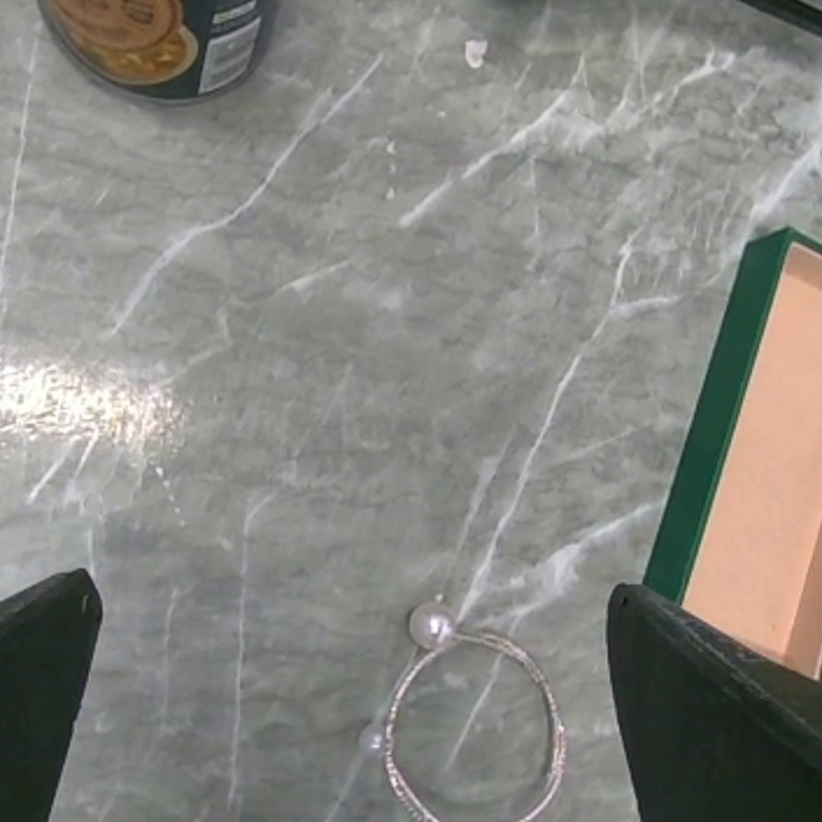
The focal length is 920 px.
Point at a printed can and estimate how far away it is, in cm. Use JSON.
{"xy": [159, 8], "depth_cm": 22.8}
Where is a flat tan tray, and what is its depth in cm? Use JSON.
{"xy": [806, 462], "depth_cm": 34.6}
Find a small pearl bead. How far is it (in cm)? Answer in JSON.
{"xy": [431, 622], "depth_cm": 29.9}
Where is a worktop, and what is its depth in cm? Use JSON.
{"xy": [108, 508], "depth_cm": 28.1}
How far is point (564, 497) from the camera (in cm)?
32.4
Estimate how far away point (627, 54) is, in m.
0.333
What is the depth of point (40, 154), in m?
0.276
